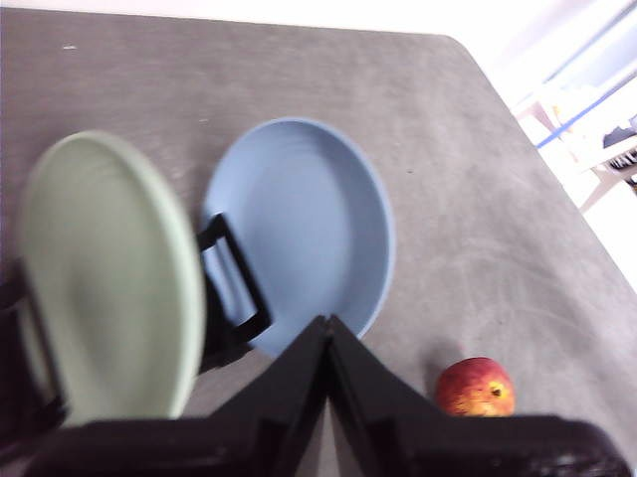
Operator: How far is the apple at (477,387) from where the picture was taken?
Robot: 443 millimetres.
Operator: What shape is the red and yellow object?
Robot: Roughly round, like a ball
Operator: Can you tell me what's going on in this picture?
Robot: A robot's or hand-held gripper is over a grey tabletop with a pale green plate and a blue plate propped up in black holders, and a red and yellow fruit that looks like an apple nearby.
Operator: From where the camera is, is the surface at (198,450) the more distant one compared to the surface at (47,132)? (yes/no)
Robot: No.
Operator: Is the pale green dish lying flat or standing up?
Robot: It is standing up on its edge, tilted in a black holder.
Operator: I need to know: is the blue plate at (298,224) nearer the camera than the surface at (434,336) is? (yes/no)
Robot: Yes.
